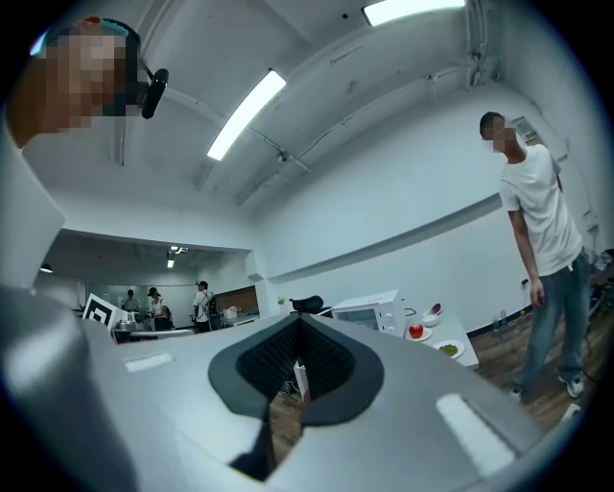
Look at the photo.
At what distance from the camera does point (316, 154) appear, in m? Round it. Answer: 2.14 m
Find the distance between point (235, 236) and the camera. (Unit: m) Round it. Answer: 2.71 m
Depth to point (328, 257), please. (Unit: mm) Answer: 2059 mm
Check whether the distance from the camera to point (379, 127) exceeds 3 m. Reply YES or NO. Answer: NO
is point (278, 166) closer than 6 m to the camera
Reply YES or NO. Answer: YES
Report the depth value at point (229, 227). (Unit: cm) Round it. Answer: 267 cm
